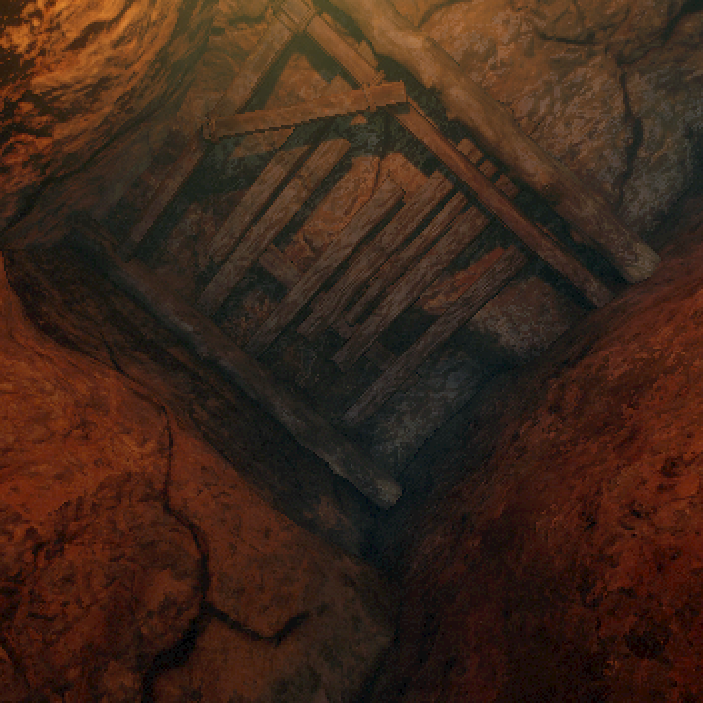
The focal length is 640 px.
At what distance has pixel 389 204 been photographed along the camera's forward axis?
639cm

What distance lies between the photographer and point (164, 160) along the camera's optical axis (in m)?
7.11

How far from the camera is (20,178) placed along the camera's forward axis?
5.01 meters

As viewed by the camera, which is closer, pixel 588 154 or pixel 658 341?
pixel 658 341

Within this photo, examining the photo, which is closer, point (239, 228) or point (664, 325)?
point (664, 325)

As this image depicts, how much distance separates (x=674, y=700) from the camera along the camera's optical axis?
2692 millimetres

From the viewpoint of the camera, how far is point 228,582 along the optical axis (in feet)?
14.8

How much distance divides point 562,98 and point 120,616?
6.12 meters

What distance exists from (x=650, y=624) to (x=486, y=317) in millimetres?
3932

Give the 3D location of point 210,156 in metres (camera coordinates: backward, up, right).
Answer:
(-7.05, 2.14, -1.59)

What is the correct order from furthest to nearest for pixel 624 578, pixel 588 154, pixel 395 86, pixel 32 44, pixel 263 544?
pixel 588 154 > pixel 395 86 > pixel 263 544 > pixel 32 44 > pixel 624 578

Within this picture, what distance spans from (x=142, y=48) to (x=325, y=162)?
195 centimetres

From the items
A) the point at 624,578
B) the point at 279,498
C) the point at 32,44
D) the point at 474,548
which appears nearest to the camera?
the point at 624,578

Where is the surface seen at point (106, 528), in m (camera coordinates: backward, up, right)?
(-4.07, -1.18, -1.64)

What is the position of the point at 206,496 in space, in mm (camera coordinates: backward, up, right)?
(-4910, -1152, -1162)

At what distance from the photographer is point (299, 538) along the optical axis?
516 cm

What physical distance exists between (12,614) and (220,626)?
1.43 m

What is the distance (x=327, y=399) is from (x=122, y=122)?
372 centimetres

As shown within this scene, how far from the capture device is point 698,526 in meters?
3.19

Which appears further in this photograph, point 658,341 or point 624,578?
point 658,341

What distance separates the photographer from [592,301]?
6.22 metres

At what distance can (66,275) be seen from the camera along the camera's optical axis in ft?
20.7

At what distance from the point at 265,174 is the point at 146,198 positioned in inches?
66.8
